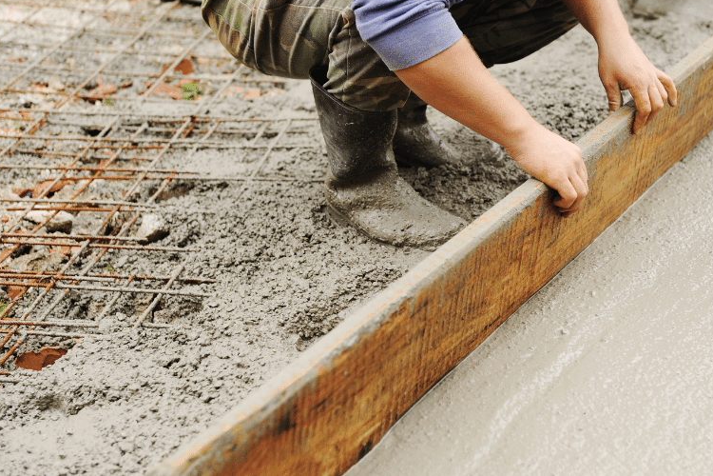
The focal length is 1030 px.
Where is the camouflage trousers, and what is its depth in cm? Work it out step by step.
Pixel: (326, 29)
Endpoints: (203, 17), (574, 20)
Size in pixels = √((574 − 203)² + (20 − 17)²) = 371 px
True size ≈ 58.6 cm
Distance from the camera = focal length × true size / size in pixels = 1030 × 58.6 / 371 = 162.7 cm
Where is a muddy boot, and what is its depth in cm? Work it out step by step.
Pixel: (374, 176)
Endpoints: (311, 71), (425, 248)
Size in pixels = √((425 − 311)² + (248 − 71)²) = 211 px
True size ≈ 35.0 cm
Distance from the camera = focal length × true size / size in pixels = 1030 × 35.0 / 211 = 170.9 cm
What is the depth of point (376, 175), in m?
1.730
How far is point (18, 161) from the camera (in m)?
2.006
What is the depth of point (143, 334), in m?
1.542
